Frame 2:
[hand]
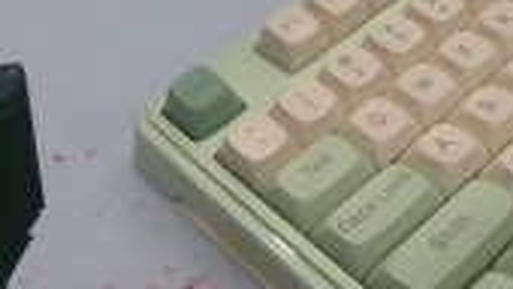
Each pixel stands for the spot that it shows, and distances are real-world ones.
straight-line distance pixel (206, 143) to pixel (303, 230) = 43 mm
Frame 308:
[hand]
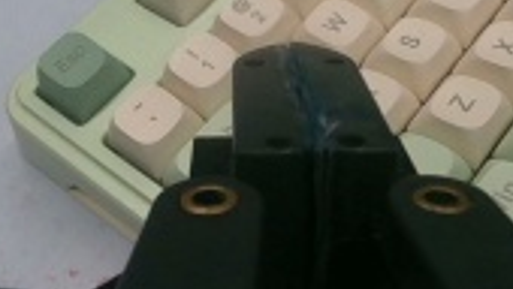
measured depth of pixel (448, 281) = 64 mm
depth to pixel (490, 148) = 140 mm
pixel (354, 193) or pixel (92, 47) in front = Pixel (354, 193)
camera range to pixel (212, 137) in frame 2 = 194 mm
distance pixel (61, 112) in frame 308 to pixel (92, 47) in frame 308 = 18 mm
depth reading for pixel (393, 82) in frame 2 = 195 mm
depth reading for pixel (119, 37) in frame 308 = 176 mm
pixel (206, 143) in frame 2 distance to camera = 193 mm
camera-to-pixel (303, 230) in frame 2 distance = 168 mm
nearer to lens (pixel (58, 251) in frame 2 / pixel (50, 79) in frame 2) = Pixel (58, 251) in frame 2
